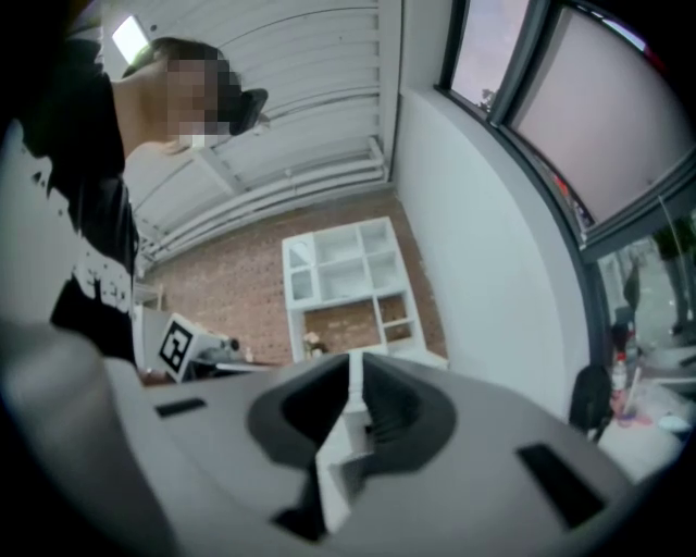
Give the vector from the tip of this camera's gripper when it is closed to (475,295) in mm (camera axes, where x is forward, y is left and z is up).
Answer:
(776, -790, -88)

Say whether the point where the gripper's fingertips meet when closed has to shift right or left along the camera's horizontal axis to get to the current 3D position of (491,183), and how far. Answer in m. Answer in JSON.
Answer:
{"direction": "right", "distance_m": 0.656}

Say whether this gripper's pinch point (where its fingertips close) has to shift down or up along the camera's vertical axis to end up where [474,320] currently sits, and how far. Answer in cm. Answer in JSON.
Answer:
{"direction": "down", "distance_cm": 26.6}

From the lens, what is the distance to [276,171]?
1730 millimetres

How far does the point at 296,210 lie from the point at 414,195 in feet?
4.673

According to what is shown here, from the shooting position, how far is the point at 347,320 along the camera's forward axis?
1.530m

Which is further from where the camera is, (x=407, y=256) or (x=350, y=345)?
(x=407, y=256)

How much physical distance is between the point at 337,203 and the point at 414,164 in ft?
3.298

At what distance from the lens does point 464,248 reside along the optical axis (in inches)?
35.99

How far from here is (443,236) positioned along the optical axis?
115.5 centimetres

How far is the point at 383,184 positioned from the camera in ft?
6.217

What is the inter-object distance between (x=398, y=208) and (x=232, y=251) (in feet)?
7.280

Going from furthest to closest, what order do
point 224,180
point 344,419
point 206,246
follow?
point 206,246, point 224,180, point 344,419

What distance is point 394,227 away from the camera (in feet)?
5.805

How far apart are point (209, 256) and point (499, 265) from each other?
308.4 centimetres

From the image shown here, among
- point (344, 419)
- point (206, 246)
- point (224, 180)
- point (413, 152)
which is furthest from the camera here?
point (206, 246)

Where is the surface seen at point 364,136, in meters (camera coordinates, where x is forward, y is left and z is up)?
(1.548, -0.144, 1.576)

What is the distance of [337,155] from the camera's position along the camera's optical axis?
67.91 inches

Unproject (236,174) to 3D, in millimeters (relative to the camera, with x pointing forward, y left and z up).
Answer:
(1577, 1432, 1220)

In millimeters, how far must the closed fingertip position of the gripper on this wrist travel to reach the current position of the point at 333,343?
1518

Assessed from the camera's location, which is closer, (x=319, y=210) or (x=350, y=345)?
(x=350, y=345)

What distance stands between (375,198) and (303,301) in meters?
1.485

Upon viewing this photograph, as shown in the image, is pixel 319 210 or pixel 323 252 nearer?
pixel 323 252

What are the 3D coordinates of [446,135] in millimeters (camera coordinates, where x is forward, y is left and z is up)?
(730, -573, 840)

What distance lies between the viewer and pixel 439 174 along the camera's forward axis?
95.8cm

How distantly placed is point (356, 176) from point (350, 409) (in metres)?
2.001

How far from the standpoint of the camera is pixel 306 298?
1.301 meters
